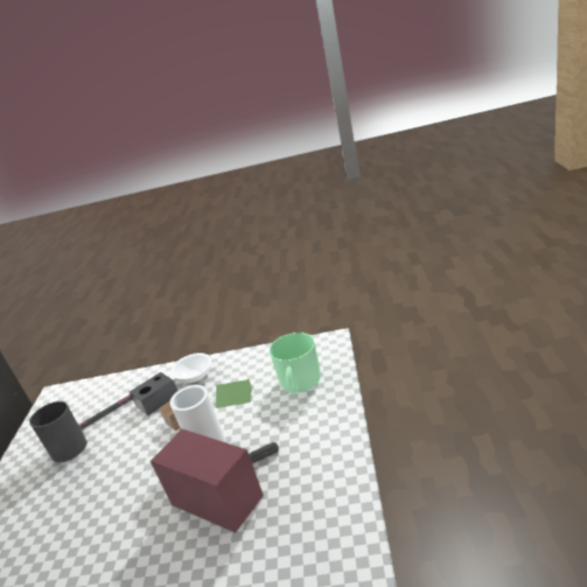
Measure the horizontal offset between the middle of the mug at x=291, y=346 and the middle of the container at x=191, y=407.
~21.6cm
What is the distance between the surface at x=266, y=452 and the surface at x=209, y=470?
~14.7cm
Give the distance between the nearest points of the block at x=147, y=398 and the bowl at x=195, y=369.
~1.2cm
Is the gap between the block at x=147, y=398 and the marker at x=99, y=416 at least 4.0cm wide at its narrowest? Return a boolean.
false
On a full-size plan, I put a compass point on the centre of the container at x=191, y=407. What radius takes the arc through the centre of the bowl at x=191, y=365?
~22.3cm
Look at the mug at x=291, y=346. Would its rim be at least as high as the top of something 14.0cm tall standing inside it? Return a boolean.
false
